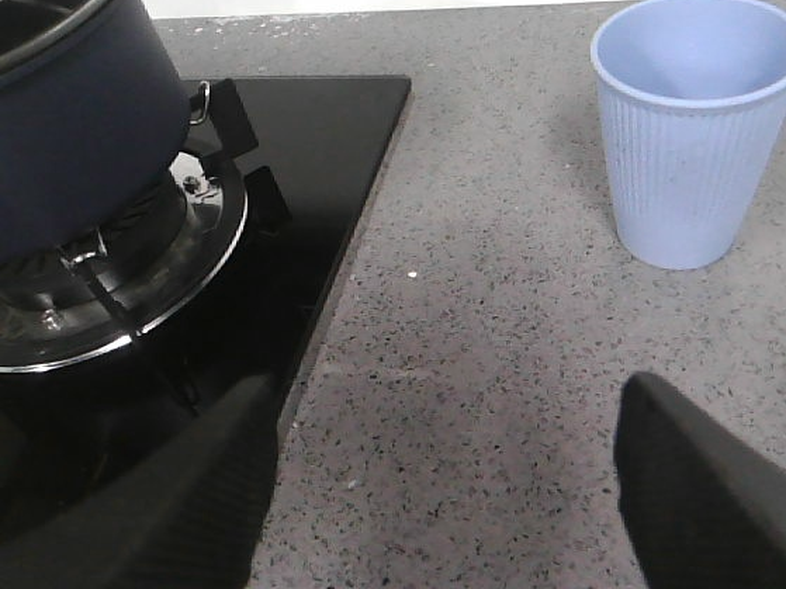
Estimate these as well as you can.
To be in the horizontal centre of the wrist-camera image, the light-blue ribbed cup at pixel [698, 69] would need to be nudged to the left.
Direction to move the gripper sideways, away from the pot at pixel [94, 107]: right.
